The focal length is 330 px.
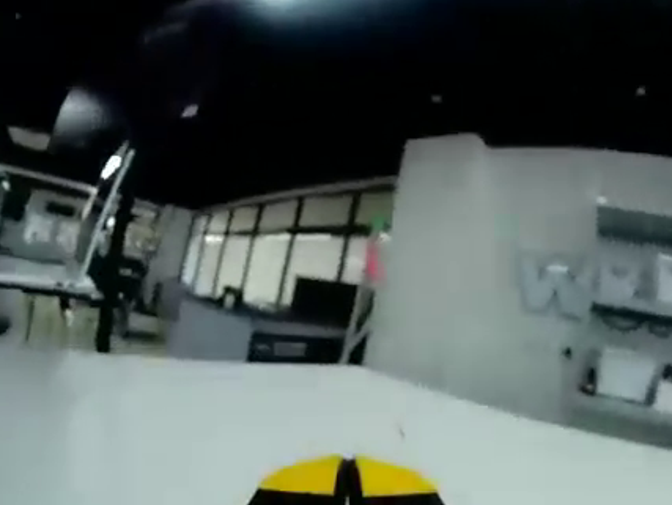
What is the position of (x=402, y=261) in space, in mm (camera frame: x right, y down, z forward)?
(554, 74, 2774)

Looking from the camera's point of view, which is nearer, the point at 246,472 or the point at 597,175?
the point at 246,472

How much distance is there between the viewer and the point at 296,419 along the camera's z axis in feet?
1.535

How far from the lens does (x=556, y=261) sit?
6.944ft

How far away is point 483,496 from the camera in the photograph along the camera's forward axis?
0.931 ft

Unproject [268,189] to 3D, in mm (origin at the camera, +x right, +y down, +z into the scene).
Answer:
(-1022, -978, 4988)

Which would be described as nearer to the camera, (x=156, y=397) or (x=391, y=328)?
(x=156, y=397)

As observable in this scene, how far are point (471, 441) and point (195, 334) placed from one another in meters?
2.322

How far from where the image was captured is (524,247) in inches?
90.49

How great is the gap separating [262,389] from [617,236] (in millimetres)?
2425

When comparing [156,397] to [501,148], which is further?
[501,148]

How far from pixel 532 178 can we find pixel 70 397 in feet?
9.618

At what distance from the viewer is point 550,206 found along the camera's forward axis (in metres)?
2.227

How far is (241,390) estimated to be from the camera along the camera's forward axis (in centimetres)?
54.6

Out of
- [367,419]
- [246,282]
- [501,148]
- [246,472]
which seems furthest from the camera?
[246,282]

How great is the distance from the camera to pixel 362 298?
9.091 ft

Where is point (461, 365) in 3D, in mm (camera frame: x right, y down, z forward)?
(959, 835, 2298)

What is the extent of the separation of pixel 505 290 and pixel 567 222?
74.4cm

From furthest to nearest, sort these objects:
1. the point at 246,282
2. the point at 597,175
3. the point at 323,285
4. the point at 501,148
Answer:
1. the point at 246,282
2. the point at 323,285
3. the point at 501,148
4. the point at 597,175

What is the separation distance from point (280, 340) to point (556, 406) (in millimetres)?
2056

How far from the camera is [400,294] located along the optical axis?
2704mm

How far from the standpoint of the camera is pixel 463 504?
266mm

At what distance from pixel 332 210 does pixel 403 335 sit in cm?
222.8
